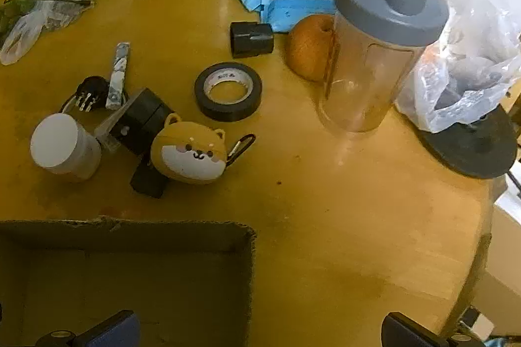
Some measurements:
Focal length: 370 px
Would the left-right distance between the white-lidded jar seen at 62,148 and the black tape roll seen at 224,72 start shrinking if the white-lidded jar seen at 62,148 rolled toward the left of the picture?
no

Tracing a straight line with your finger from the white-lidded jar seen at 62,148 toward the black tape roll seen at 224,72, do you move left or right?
right

